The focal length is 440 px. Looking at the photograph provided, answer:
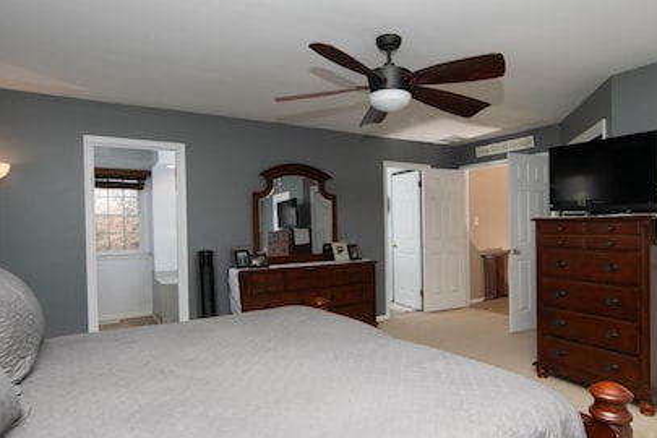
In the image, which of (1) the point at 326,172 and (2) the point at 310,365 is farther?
(1) the point at 326,172

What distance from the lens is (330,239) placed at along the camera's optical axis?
17.1 feet

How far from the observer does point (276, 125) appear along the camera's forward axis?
16.2 ft

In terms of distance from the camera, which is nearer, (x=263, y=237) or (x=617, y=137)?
(x=617, y=137)

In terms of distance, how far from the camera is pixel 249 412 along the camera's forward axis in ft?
3.92

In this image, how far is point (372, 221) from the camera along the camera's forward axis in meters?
5.52

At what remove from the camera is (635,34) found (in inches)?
101

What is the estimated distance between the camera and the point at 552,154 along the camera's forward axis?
11.4 feet

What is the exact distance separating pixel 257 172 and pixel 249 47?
6.76ft

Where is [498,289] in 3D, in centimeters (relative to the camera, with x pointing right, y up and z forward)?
(268, -111, 669)

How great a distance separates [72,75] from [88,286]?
1812 mm

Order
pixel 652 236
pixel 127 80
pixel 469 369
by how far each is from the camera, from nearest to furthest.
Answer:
pixel 469 369 → pixel 652 236 → pixel 127 80

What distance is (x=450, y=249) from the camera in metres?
5.96

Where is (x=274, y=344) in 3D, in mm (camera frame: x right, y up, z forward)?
(-217, -531, 1866)

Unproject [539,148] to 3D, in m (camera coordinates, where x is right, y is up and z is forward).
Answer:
(2.52, 0.83, 5.08)

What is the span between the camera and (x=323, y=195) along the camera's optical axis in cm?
520

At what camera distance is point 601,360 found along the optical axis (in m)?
2.88

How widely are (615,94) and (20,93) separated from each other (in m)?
4.79

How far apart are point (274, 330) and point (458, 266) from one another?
445 centimetres

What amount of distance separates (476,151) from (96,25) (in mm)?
4602

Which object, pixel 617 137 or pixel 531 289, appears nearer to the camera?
pixel 617 137

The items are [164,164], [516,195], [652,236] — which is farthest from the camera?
[164,164]

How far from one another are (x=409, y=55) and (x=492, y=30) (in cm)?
57
